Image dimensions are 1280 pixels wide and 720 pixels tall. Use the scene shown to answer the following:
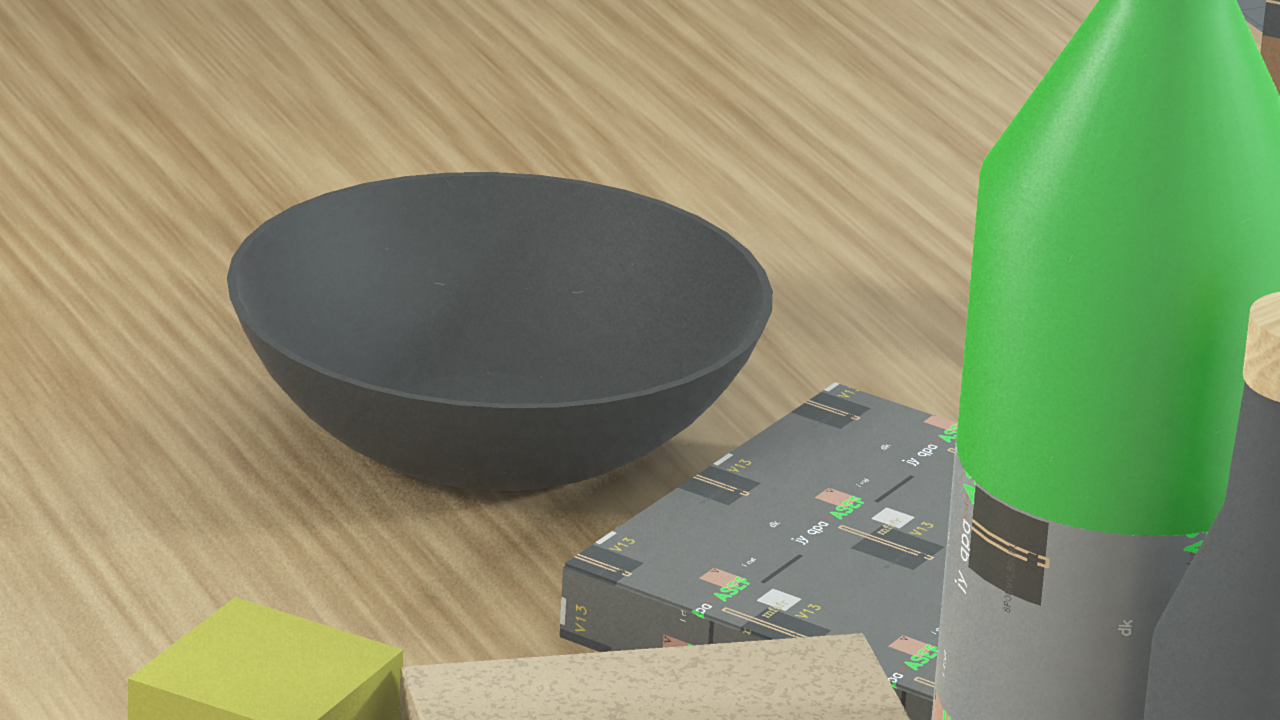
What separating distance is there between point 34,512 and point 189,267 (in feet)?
0.614

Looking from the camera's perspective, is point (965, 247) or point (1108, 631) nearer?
point (1108, 631)

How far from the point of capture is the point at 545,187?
1733mm

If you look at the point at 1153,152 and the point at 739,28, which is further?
the point at 739,28

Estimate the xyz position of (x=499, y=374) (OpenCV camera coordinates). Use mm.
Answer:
(-47, 5, 1712)

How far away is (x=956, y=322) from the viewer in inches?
69.86

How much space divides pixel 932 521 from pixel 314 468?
0.675 ft

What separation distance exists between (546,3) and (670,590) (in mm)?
519

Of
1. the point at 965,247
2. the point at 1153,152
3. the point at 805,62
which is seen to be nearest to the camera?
the point at 1153,152

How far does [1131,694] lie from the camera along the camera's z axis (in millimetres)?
1330

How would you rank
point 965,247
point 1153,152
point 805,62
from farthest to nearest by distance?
1. point 805,62
2. point 965,247
3. point 1153,152

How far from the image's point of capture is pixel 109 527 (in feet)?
5.285

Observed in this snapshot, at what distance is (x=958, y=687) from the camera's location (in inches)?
53.45

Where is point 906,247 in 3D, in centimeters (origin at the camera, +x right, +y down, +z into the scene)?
(9.5, -4.0, 182.7)

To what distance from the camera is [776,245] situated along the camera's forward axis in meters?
1.823

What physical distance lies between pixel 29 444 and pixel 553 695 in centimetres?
29.8

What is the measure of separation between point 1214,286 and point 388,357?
485 millimetres

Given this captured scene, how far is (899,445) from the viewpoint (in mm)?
1633

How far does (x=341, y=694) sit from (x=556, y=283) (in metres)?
0.340

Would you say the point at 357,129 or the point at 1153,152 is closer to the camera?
the point at 1153,152

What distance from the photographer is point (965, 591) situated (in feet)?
4.415

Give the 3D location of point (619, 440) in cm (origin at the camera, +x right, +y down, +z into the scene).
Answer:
(-0.6, 2.5, 160.6)

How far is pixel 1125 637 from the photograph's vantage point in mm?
1322
